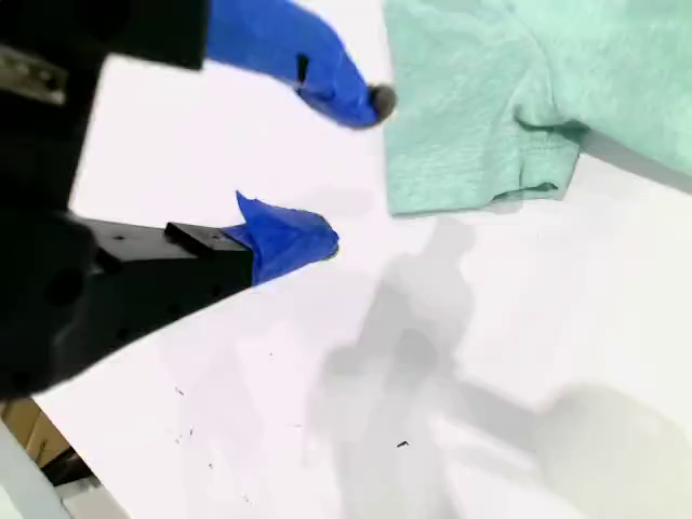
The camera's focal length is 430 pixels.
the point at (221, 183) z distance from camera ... 23.0 cm
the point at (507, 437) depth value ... 14.1 cm
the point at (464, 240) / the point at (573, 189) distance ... 3.8 cm
